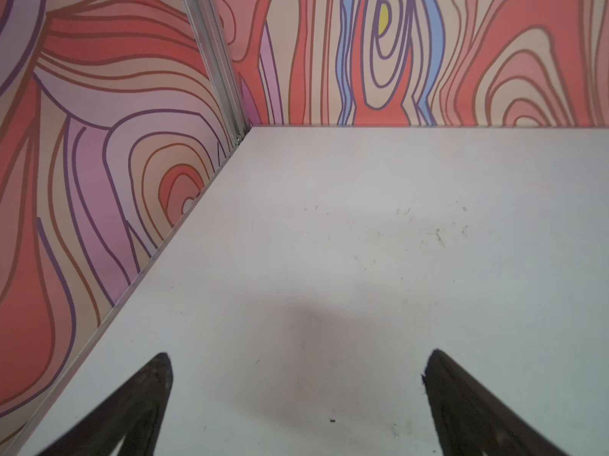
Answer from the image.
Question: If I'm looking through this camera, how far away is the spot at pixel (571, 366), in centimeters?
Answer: Roughly 18 centimeters from the viewpoint.

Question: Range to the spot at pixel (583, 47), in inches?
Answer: I'd estimate 13 inches.

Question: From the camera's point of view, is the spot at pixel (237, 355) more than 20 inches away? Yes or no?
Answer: No.

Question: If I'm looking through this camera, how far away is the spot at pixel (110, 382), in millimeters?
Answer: About 217 millimeters.

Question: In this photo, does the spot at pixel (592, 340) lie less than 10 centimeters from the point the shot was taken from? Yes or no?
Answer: No.

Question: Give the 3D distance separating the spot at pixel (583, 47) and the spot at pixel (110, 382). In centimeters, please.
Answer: I get 62 centimeters.

